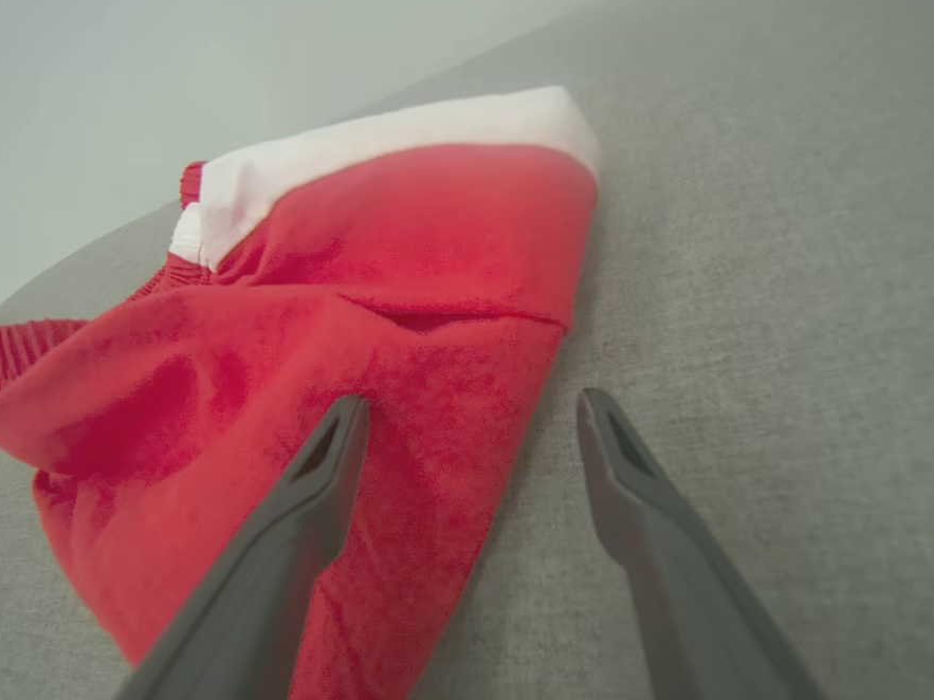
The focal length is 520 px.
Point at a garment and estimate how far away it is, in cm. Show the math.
Position in the image: (382, 287)
Edge pixels: (79, 596), (592, 214)
Span in pixels = √((592 - 79)² + (596 - 214)²) = 640 px
Real span ≈ 15.5 cm
Distance = focal length · real span / span in pixels = 520 · 15.5 / 640 = 12.6 cm
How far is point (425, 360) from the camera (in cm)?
10.7
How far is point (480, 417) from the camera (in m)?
0.109
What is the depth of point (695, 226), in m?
0.138
